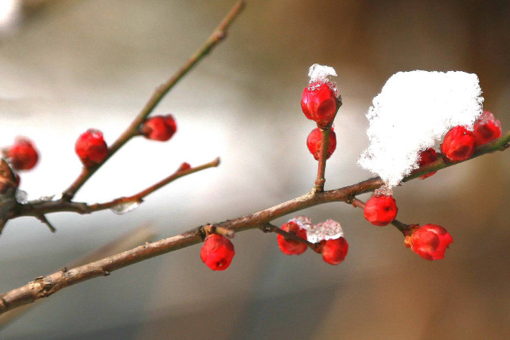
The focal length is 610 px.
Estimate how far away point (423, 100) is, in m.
0.15
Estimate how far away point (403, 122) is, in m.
0.14
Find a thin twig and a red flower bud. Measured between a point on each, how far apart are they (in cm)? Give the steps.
Thin twig: pixel (110, 204), depth ≈ 13.8 cm
Red flower bud: pixel (429, 241), depth ≈ 13.9 cm
Offset across the image ≈ 7.3 cm
Depth offset = 13.9 - 13.8 = 0.1 cm
Total distance = √(offset across the image² + depth offset²) = √(7.3² + 0.1²) = 7.3 cm
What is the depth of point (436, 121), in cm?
14.3
